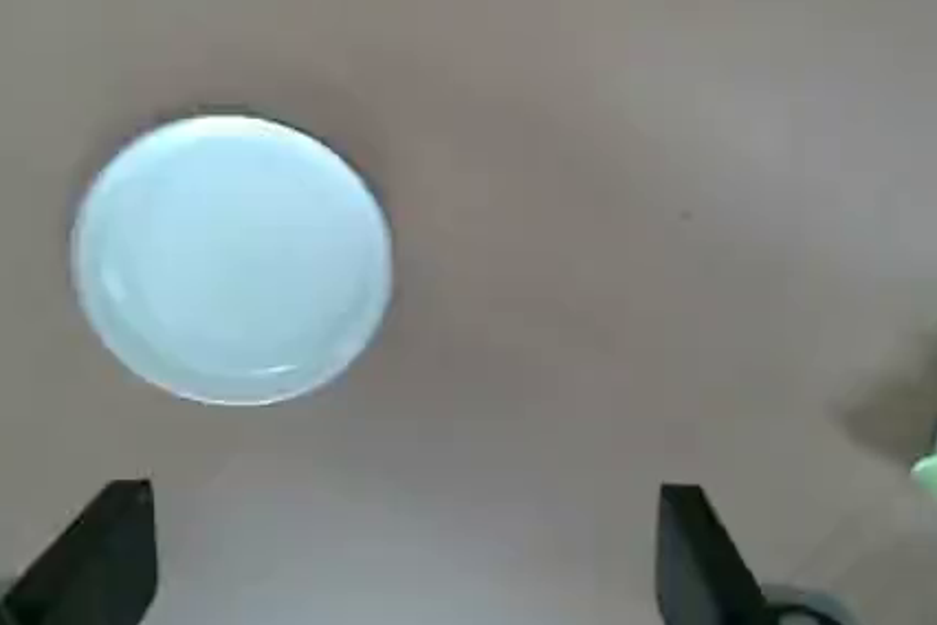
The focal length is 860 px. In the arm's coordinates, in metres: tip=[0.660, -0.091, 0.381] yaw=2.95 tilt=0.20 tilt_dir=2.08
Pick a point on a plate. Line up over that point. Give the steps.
Plate: pixel (229, 245)
Where the gripper would land: (371, 131)
Error right in the image ≈ -0.090 m
Error up in the image ≈ -0.068 m
Image right, in the arm's axes = (cos(yaw), sin(yaw)) = (cos(2.95), sin(2.95)) = (-0.982, 0.190)
Image up, in the arm's axes = (-sin(yaw), cos(yaw)) = (-0.190, -0.982)
Move = error right * image right + error up * image up = -0.090 * (-0.982, 0.190) + (-0.068) * (-0.190, -0.982) = (0.101, 0.050) m
Target = tip + move = (0.660, -0.091) + (0.101, 0.050) = (0.761, -0.041) m
Distance to move = sqrt(0.101^2 + 0.050^2) = 0.113 m
Already lined up (within 0.02 m)? 0.113 >= 0.02, so no
